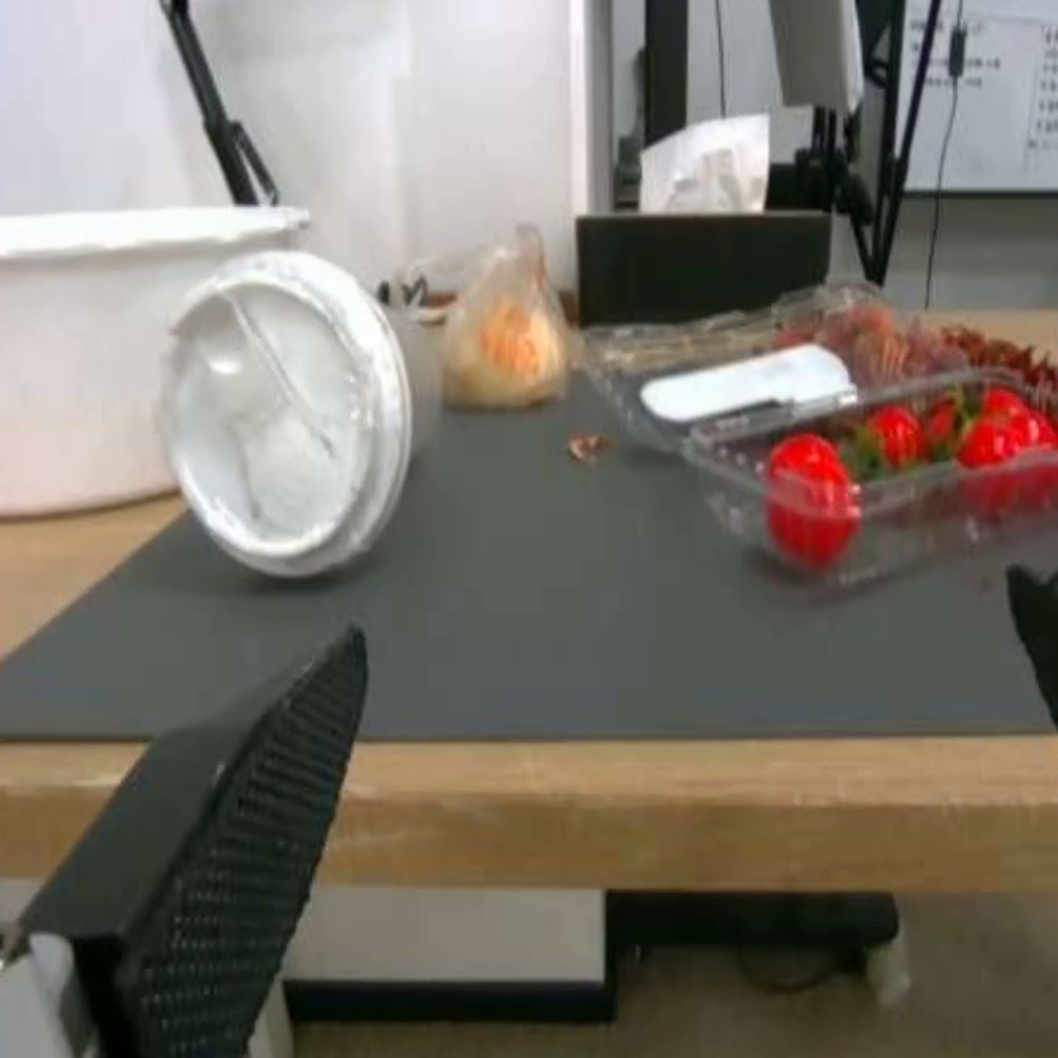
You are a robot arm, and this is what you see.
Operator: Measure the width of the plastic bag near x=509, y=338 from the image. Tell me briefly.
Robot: Edge to edge, the plastic bag near x=509, y=338 spans 7.3 cm.
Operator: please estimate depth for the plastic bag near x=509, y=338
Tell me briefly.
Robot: Measured from the camera, the plastic bag near x=509, y=338 is 47.7 cm away.
